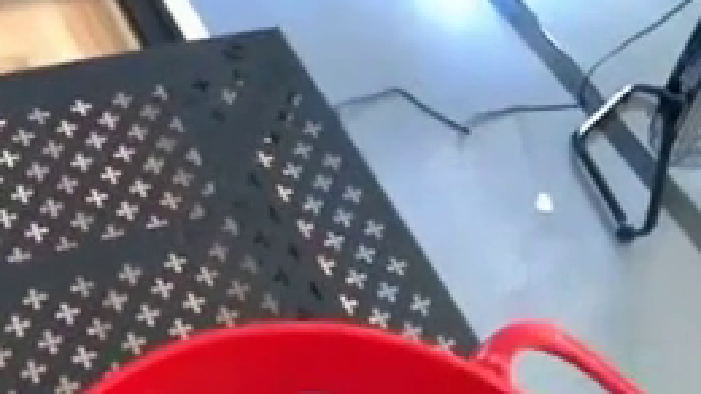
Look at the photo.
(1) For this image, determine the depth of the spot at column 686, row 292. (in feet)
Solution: 5.9 ft
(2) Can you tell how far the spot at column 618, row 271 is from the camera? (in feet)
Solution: 5.8 ft
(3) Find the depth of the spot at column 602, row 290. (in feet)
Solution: 5.7 ft
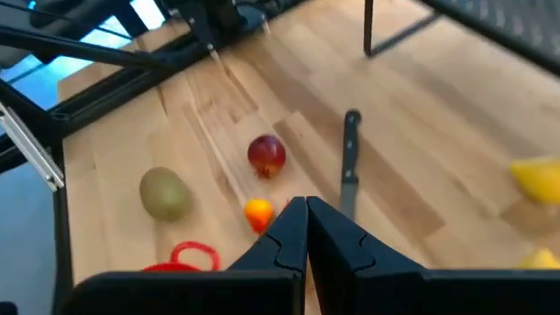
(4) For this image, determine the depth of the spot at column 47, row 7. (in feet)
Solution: 2.0 ft
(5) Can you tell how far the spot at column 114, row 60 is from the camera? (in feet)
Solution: 1.6 ft
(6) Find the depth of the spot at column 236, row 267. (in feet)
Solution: 0.2 ft
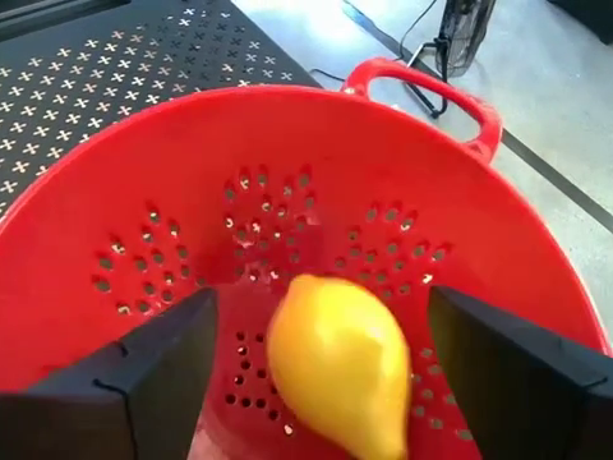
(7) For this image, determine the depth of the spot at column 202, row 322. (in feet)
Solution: 0.3 ft
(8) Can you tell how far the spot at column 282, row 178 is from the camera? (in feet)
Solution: 0.5 ft
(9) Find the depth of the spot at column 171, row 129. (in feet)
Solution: 0.4 ft
